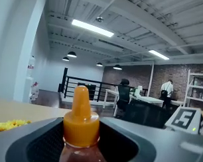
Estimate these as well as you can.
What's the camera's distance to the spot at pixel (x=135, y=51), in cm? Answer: 459.1 cm
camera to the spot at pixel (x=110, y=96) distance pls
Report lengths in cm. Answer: 479.9 cm
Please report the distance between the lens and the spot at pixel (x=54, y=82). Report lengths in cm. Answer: 403.3 cm
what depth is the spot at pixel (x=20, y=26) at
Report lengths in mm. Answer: 892 mm
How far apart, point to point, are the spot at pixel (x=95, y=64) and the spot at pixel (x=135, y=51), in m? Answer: 1.965 m
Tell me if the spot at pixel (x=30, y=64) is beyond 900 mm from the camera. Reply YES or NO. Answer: YES
